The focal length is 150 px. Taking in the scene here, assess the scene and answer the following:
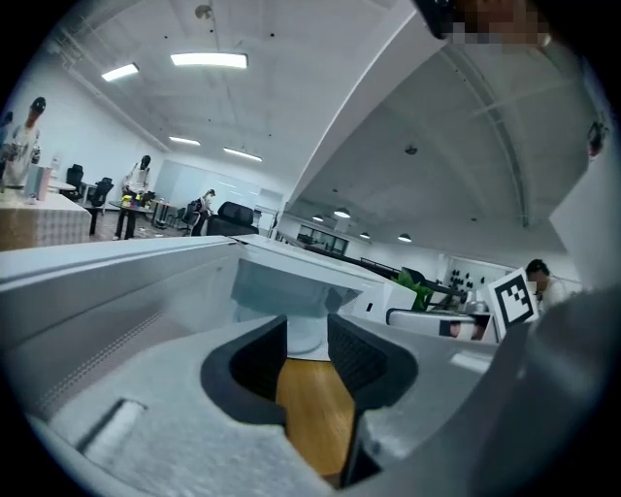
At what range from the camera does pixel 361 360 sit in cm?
6.3

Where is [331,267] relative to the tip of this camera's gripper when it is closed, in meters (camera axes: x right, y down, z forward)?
(0.033, -0.011, 0.181)

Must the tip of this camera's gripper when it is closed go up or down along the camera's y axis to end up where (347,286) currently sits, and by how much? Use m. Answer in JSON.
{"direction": "down", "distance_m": 0.034}

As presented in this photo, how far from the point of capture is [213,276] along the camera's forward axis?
18.3 centimetres

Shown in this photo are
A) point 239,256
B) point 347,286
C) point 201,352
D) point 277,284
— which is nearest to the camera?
point 201,352

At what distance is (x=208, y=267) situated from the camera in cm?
15.8

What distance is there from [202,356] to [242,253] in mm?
229

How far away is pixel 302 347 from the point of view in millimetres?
307

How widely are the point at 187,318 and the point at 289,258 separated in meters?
0.186

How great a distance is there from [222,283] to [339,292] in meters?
0.321

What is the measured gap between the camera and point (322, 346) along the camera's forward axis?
0.330 m

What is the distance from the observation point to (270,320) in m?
0.087

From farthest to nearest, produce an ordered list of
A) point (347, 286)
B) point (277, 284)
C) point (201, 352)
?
point (277, 284), point (347, 286), point (201, 352)

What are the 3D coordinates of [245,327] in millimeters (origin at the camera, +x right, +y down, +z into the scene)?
(-38, 46, 73)

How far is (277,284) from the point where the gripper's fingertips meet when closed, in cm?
44.6

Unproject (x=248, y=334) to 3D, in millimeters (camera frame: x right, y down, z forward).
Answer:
(-32, 46, 67)

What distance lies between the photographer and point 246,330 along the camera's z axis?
7.0 centimetres

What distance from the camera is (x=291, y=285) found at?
0.539 meters

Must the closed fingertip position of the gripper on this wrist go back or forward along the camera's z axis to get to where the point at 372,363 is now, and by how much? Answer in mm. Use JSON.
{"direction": "back", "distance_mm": 55}

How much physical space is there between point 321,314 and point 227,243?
409mm

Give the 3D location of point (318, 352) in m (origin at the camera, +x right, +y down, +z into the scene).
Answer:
(0.019, 0.259, 0.310)

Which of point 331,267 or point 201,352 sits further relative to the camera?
point 331,267

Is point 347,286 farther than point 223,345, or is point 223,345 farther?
point 347,286

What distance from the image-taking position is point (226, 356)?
1.82 inches

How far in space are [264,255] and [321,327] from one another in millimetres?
306

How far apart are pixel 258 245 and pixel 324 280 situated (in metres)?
0.147

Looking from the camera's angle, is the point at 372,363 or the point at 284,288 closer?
the point at 372,363
